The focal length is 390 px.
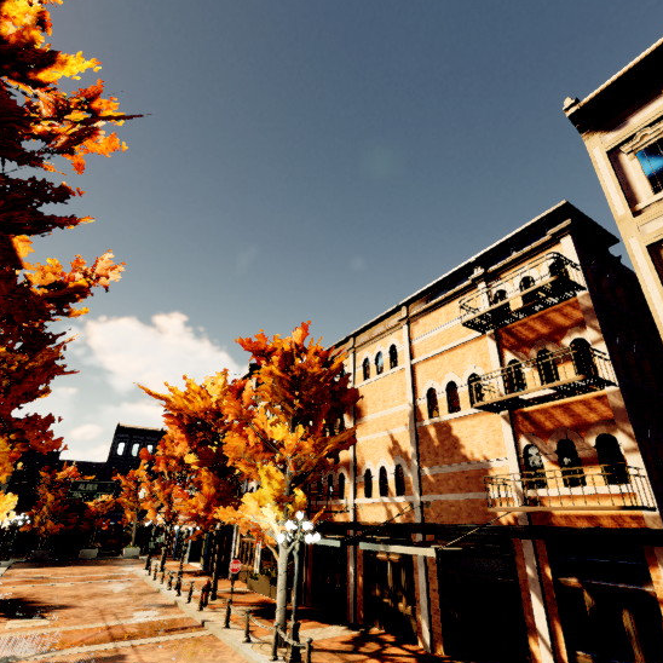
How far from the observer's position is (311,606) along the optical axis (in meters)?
17.6

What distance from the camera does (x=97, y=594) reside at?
20876 millimetres

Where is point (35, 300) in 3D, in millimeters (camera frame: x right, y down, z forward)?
(-7536, -788, 10165)

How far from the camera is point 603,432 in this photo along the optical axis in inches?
359

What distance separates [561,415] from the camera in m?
10.1

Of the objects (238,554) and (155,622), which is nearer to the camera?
(155,622)

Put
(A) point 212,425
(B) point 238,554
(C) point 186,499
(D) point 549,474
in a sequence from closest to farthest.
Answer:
(D) point 549,474 → (C) point 186,499 → (A) point 212,425 → (B) point 238,554

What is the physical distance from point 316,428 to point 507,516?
244 inches

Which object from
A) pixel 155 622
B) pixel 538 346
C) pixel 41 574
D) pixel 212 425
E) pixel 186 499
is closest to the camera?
pixel 538 346

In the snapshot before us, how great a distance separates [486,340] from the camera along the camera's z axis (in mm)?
12728

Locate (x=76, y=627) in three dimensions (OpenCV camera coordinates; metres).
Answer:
(-9.27, 10.81, 14.78)

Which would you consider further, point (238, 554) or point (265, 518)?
point (238, 554)

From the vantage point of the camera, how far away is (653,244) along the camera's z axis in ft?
27.2

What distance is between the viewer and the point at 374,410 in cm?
1705

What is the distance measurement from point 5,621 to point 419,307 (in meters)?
20.3

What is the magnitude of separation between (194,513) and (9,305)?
1602cm

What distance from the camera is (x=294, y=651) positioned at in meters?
10.9

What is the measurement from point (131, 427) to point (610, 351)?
52510 mm

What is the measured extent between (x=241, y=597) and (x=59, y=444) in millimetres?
14283

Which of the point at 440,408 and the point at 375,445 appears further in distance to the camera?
the point at 375,445

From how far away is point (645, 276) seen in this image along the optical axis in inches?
321

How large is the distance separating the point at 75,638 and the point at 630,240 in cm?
2029

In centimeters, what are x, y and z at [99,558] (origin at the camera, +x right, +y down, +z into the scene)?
(-2135, 2100, 3718)
